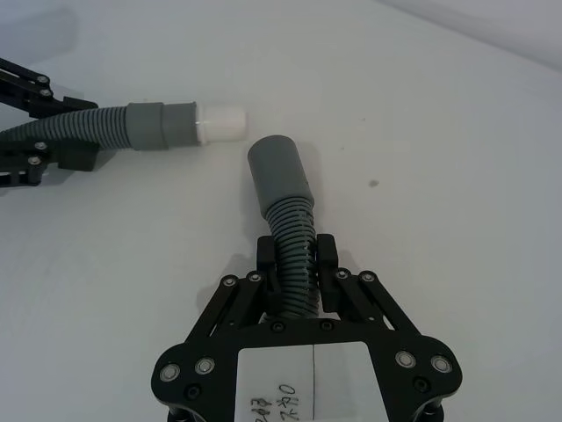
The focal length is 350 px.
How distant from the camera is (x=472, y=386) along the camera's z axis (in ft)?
0.441

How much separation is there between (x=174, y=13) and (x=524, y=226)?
0.796 feet

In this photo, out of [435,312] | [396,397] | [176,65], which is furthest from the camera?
[176,65]

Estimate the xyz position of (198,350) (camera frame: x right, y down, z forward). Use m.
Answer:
(-0.026, 0.043, 0.106)

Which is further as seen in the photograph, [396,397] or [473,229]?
[473,229]

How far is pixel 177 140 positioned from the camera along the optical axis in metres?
0.174

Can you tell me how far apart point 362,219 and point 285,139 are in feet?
0.184

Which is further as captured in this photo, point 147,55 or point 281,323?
point 147,55

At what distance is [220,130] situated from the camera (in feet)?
0.577

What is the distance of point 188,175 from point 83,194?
5.5cm

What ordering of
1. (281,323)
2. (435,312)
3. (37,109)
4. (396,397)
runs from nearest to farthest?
(396,397)
(281,323)
(435,312)
(37,109)

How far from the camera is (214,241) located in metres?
0.162

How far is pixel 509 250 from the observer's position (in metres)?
0.156

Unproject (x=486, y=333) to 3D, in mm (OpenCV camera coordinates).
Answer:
(85, 51, 142)

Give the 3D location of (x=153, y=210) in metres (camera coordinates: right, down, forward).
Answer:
(-0.064, 0.000, 0.170)

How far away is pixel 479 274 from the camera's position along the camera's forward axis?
0.151m

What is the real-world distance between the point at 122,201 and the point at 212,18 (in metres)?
0.137

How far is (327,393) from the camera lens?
93mm

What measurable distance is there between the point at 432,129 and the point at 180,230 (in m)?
0.141

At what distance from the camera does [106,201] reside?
174 millimetres

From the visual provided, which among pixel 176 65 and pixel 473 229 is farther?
pixel 176 65

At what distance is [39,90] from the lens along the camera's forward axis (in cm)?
17.2

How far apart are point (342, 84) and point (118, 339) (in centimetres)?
17.2
